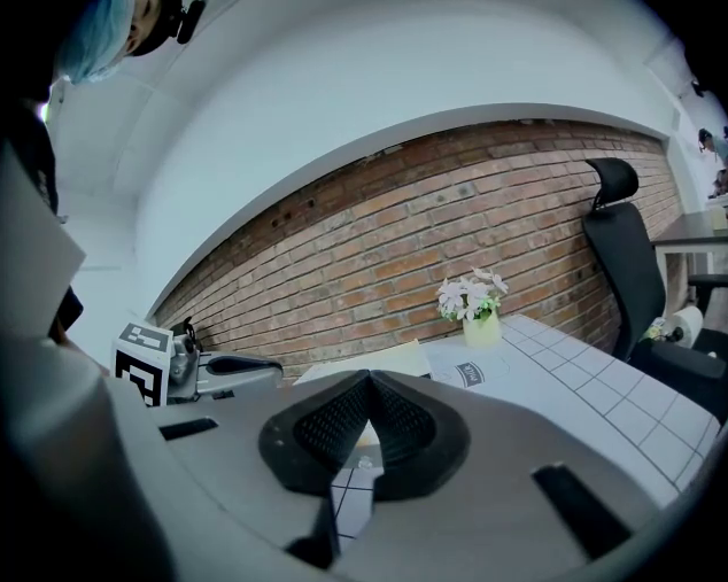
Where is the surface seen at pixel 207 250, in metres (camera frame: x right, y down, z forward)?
(-0.849, -0.214, 0.741)

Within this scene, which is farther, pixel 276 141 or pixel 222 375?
pixel 276 141

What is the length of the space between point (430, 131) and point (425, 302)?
594mm

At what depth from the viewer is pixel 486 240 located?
0.491 m

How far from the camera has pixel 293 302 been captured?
701 mm

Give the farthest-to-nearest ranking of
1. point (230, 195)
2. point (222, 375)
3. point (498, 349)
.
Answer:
point (230, 195)
point (498, 349)
point (222, 375)

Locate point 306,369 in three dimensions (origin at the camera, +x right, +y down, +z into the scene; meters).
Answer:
(-0.259, 0.350, 0.721)

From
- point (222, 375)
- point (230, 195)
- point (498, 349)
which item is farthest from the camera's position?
point (230, 195)

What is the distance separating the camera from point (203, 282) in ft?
2.914

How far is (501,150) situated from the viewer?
42.7 centimetres

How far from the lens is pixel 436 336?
0.563 metres

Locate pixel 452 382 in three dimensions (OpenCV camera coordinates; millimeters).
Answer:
(188, 196, 321)

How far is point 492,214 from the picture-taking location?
0.475 metres

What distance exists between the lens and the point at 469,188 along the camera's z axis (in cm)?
48.5

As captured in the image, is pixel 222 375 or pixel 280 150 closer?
pixel 222 375

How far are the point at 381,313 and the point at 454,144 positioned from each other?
683 millimetres

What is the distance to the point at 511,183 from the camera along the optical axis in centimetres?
43.8

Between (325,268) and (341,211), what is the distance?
0.220 metres

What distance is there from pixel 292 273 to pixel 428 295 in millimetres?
538

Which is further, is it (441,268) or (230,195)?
(230,195)

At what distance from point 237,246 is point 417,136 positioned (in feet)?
3.092

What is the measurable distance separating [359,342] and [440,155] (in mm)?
750

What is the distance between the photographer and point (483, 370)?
313 millimetres
